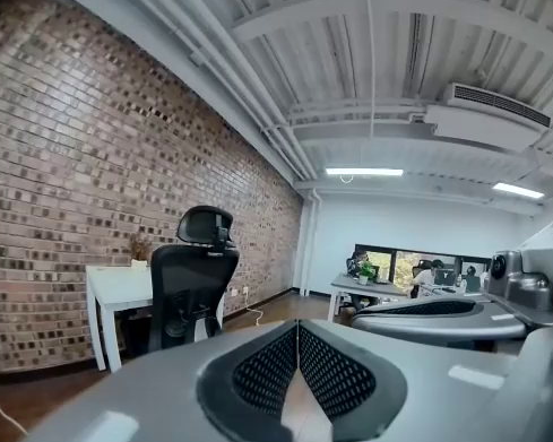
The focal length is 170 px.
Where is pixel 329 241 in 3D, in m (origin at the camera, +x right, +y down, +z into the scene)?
(1.209, 0.457, 3.739)

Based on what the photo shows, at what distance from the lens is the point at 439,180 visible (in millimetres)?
2626

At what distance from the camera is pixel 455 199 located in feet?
7.83

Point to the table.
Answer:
(117,287)

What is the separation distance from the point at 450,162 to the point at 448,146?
1084mm

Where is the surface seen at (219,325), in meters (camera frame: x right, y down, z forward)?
(-0.427, 0.737, 1.084)

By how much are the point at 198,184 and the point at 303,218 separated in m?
2.92

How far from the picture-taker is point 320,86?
175.8 cm

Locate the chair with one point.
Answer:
(195, 292)

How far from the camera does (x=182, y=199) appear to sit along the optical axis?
4.845 feet

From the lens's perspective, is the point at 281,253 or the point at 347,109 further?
the point at 281,253

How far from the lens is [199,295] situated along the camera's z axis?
2.699 feet

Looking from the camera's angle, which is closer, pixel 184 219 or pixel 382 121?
pixel 184 219

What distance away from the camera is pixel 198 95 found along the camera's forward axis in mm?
1466

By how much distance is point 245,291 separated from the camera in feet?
7.70

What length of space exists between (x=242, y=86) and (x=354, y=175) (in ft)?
8.65

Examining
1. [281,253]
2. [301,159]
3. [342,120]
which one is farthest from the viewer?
[281,253]

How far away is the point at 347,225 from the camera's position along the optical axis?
12.016 ft

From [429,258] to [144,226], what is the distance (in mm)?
4784
